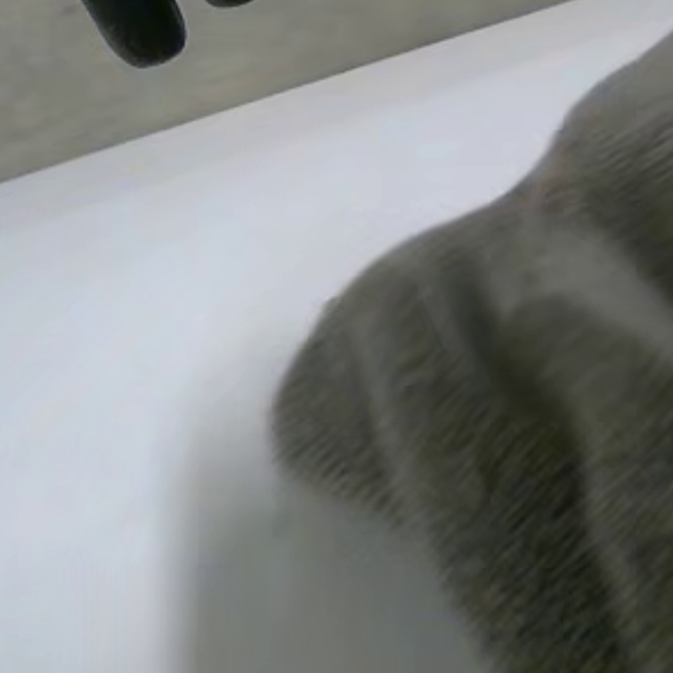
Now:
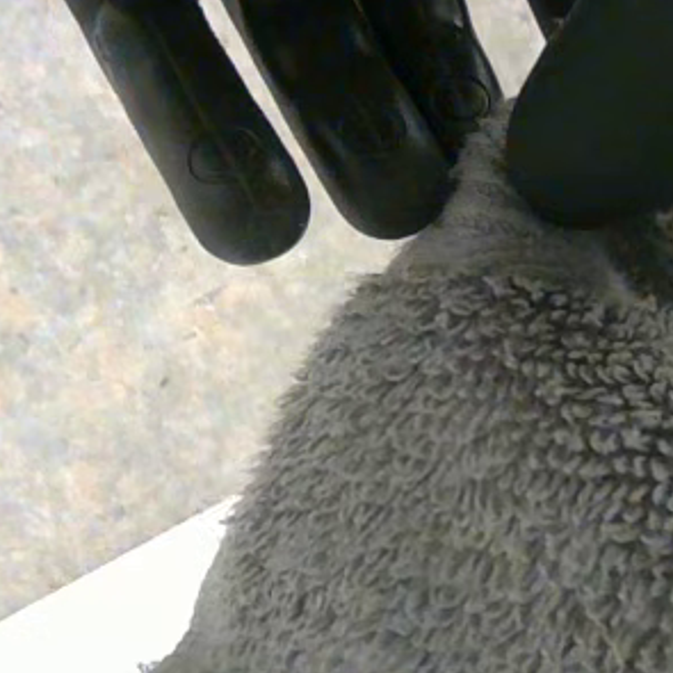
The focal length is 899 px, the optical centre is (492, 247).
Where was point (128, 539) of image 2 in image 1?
[24, 163]
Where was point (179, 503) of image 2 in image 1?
[77, 137]
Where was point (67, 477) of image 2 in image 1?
out of view
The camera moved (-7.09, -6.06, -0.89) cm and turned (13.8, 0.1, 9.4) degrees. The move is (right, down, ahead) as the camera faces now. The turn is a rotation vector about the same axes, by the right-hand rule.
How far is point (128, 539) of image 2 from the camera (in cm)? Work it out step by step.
In image 1: (24, 163)
Lens distortion: small
Without the rotation = (24, 163) rotated by (-13.8, -0.1, -9.4) degrees = (24, 460)
Disparity in x = 24 - 128 = -104 px
Pixels from centre = 24 - 492 = -468 px
Depth = (focal length * move right - pixels from centre * move ahead) / disparity = (899 * (-7.09) - (-468) * (-0.89)) / (-104) = (-6373.91 - 416.52) / (-104) = -6790.43 / (-104) = 65.3 cm
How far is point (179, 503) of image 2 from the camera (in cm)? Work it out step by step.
In image 1: (77, 137)
Lens distortion: small
Without the rotation = (77, 137) rotated by (-13.8, -0.1, -9.4) degrees = (77, 424)
Disparity in x = 77 - 179 = -102 px
Pixels from centre = 77 - 492 = -415 px
Depth = (focal length * move right - pixels from centre * move ahead) / disparity = (899 * (-7.09) - (-415) * (-0.89)) / (-102) = (-6373.91 - 369.35) / (-102) = -6743.26 / (-102) = 66.1 cm
